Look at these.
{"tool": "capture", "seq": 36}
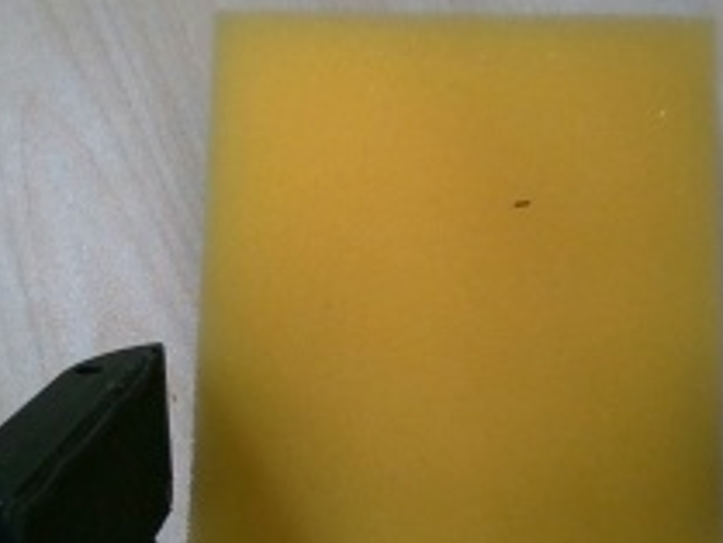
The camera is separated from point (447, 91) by 101 mm.
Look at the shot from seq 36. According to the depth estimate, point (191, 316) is 132 mm from the camera.
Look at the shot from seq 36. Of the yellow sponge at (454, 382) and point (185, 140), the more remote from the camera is point (185, 140).
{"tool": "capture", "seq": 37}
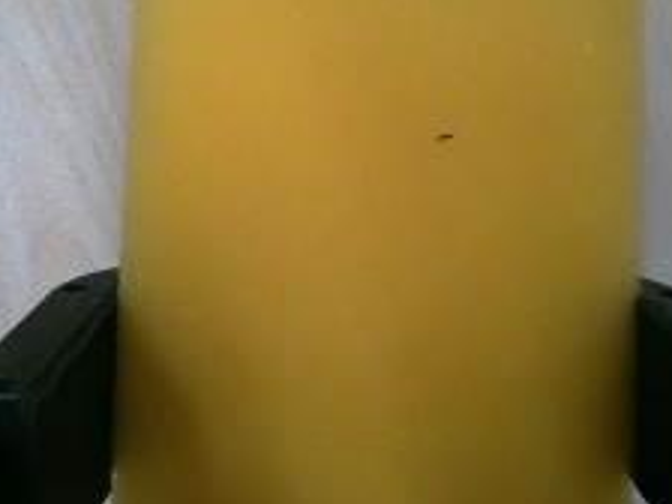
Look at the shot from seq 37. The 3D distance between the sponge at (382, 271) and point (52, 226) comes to 71 mm.
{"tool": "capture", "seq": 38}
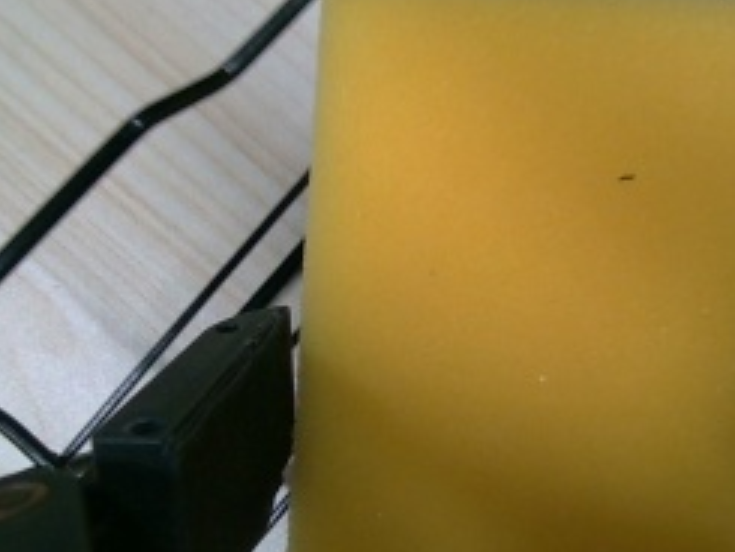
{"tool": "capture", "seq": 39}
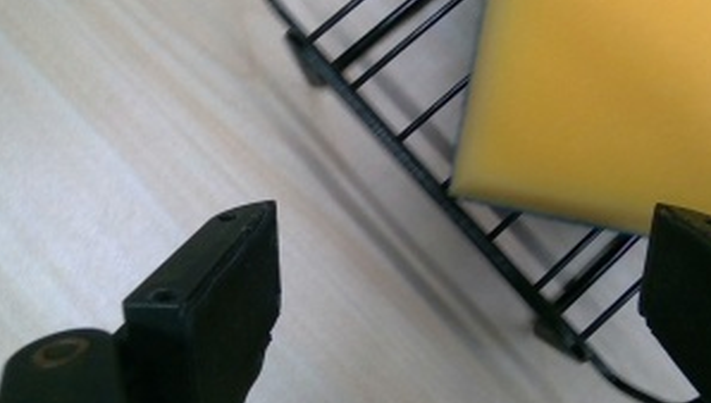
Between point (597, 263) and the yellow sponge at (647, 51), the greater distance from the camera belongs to point (597, 263).
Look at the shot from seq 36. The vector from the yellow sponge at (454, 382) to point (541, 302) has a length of 15 mm.
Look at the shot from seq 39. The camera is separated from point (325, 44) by 170 mm.
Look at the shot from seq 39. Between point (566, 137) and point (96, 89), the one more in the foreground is point (566, 137).
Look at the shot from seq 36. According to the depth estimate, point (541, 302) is 95 mm from the camera.
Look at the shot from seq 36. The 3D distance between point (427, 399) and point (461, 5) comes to 80 mm.
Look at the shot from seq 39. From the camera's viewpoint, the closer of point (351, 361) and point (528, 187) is point (528, 187).
